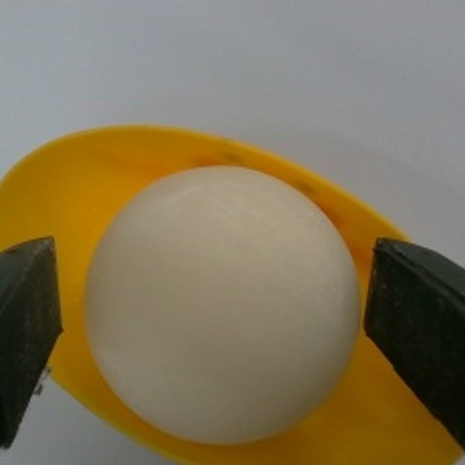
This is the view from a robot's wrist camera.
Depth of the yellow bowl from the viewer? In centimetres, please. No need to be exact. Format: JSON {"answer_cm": 9}
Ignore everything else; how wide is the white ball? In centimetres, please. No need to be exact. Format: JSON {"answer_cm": 5}
